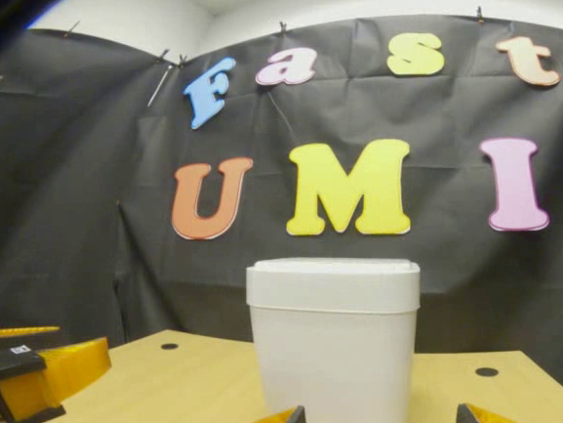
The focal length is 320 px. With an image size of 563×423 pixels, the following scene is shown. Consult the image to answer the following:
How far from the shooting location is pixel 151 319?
3.452 feet

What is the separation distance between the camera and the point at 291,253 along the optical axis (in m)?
0.877

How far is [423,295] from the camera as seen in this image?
694 millimetres

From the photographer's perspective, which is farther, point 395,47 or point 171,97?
point 171,97

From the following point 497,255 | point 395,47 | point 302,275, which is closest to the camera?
point 302,275

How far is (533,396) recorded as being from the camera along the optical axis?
0.332 m

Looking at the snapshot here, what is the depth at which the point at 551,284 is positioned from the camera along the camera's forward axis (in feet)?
1.799

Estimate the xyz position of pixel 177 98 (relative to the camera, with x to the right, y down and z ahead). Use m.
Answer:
(-0.496, -0.574, 1.242)

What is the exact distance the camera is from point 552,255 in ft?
1.838

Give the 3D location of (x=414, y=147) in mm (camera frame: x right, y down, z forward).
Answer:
(351, -217, 805)

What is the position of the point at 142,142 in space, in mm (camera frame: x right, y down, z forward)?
(-614, -358, 1218)

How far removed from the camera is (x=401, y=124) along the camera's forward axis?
841 millimetres

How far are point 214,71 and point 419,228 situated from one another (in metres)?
1.134

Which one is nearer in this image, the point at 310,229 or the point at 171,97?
the point at 310,229

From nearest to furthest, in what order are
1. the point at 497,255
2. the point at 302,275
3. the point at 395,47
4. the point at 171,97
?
the point at 302,275
the point at 497,255
the point at 395,47
the point at 171,97

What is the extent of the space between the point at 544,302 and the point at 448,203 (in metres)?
0.400

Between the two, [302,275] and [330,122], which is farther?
[330,122]

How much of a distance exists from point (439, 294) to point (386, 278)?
0.501 metres

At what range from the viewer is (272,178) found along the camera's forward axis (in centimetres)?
96.2

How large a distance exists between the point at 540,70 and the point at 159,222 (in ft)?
4.576

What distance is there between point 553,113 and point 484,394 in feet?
2.853

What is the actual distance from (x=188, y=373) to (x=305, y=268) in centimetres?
52.6

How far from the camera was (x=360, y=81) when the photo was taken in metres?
0.942
